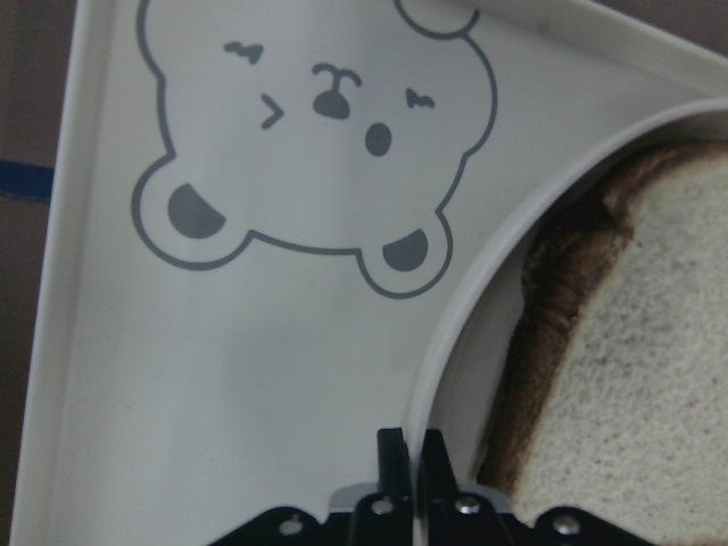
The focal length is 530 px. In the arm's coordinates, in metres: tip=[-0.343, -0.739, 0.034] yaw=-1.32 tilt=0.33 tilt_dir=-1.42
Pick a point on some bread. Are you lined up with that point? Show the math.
Bread: at (610, 420)
Spot straight below the gripper: (370, 419)
Gap right in the image ≈ 0.068 m
Gap up in the image ≈ 0.006 m
Image right, in the arm's axes = (cos(yaw), sin(yaw)) = (cos(-1.32), sin(-1.32)) = (0.248, -0.969)
Image up, in the arm's axes = (-sin(yaw), cos(yaw)) = (0.969, 0.248)
Move = gap right × image right + gap up × image up = 0.068 × (0.248, -0.969) + 0.006 × (0.969, 0.248) = (0.023, -0.064) m
New position = tip + move = (-0.343, -0.739) + (0.023, -0.064) = (-0.320, -0.803) m
Length of the move = √(0.023² + (-0.064)²) = 0.068 m
Lined up (within 0.02 m)? 0.068 ≥ 0.02, so no
